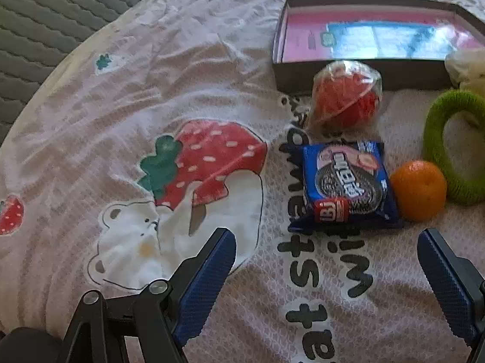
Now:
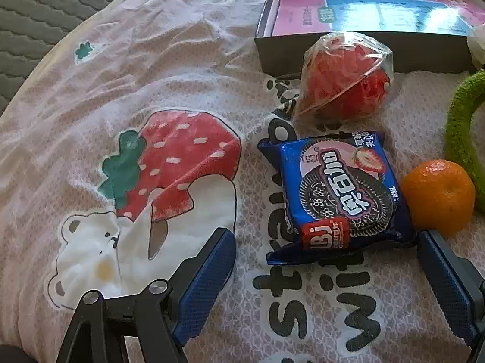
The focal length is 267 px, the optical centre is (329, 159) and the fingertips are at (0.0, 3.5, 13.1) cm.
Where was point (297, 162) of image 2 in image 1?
[315, 159]
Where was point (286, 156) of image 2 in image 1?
[307, 154]
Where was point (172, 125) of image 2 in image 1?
[206, 132]
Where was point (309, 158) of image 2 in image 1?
[324, 157]
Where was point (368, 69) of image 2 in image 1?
[362, 91]
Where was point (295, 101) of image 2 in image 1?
[306, 115]
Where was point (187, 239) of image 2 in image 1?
[222, 218]
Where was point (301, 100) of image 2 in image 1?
[312, 114]
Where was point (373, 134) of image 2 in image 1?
[372, 142]
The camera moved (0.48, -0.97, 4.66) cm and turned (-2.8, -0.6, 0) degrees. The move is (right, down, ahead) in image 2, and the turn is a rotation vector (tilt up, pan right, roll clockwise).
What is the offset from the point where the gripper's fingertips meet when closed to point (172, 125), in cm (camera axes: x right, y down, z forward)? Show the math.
Same point in image 1: (206, 132)
Lens distortion: too large to triangulate
Depth ~ 14.9 cm
Right of the camera ~ -10.0 cm
Down from the camera ~ -2.2 cm
From the fingertips = (right, down, depth) - fingertips = (-10.0, -2.2, 14.9) - (0.0, 3.5, 13.1) = (-10.0, -5.7, 1.8) cm
If I closed now, would that point be between the fingertips? no
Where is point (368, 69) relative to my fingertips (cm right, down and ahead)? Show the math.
Same point in image 1: (362, 91)
Lens distortion: small
Without the rotation = (362, 91) rotated by (2.8, 0.6, 0) degrees = (365, 77)
Disparity in y = 77 - 69 = 8 px, too small to triangulate
Depth ~ 13.3 cm
Right of the camera ~ 2.0 cm
Down from the camera ~ -4.7 cm
From the fingertips = (right, down, depth) - fingertips = (2.0, -4.7, 13.3) - (0.0, 3.5, 13.1) = (2.0, -8.2, 0.2) cm
If I closed now, would that point be between the fingertips? no
